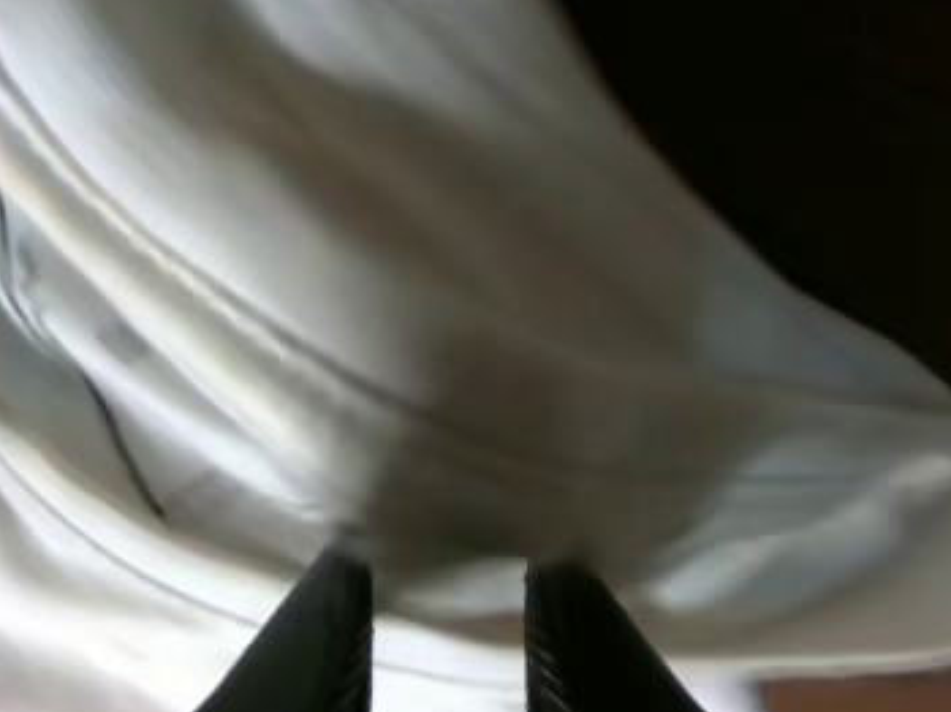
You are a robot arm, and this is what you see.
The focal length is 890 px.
Q: Please report the distance between the lens and the white cloth at [311, 286].
A: Approximately 0.110 m
Q: Which direction, left or right, aligns the end effector with the white cloth at [311, 286]?
A: Left
Q: wrist view, fingers at the white cloth at [311, 286], up or down?
A: Up
